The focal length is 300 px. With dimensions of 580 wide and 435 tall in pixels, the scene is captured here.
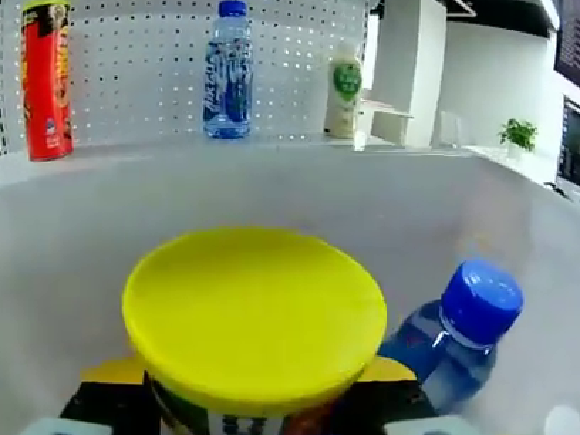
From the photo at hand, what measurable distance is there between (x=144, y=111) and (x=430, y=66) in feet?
14.620

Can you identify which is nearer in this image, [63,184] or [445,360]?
[63,184]

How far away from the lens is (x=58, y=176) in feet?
0.280

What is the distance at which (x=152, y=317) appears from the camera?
0.063 m

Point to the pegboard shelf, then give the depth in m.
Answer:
(196, 39), 0.403 m

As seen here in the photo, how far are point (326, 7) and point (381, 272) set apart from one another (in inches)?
20.20

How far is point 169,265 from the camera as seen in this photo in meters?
0.081

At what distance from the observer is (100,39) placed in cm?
32.4

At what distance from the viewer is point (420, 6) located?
123.39 inches

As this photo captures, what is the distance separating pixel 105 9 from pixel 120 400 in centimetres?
49.4

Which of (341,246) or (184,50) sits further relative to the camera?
(184,50)

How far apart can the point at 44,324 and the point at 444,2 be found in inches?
210.04

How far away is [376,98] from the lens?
4272 millimetres

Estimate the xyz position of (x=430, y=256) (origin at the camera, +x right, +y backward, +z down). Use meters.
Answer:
(0.127, -0.248, 0.035)

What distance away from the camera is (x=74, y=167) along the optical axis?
0.269 metres

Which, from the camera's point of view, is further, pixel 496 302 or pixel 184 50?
pixel 184 50

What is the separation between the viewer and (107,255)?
0.332 ft

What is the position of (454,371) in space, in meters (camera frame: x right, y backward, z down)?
(0.077, -0.108, 0.069)
